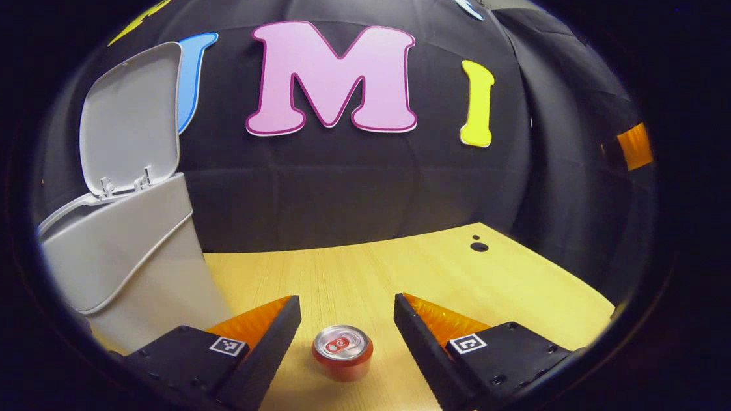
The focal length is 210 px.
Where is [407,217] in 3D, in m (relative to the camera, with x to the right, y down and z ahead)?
(0.114, 0.036, 0.560)

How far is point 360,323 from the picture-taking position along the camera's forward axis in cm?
29.8

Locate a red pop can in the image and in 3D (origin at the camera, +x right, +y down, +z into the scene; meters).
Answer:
[343, 352], at (-0.016, 0.157, 0.150)

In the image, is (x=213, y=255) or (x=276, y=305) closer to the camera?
(x=276, y=305)

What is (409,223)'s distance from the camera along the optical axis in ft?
1.869

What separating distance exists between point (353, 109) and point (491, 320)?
54.8 cm

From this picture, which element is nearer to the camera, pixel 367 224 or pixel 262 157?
pixel 262 157

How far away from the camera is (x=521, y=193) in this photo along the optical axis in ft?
2.271

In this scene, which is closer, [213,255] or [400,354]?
[400,354]

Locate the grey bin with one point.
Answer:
(125, 262)

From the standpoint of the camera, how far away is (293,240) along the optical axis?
1.608 ft

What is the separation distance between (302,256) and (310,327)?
22.8cm

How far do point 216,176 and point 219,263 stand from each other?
25.0 centimetres

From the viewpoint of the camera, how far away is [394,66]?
1.166 ft

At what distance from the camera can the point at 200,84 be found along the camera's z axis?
9.67 inches

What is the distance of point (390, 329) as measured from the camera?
0.285 metres

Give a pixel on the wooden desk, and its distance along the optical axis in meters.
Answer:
[386,269], 0.451 meters

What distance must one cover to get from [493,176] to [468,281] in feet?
1.286

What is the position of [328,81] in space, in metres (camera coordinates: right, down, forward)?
(-0.067, -0.275, 0.337)

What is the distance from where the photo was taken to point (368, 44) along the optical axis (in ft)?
1.039
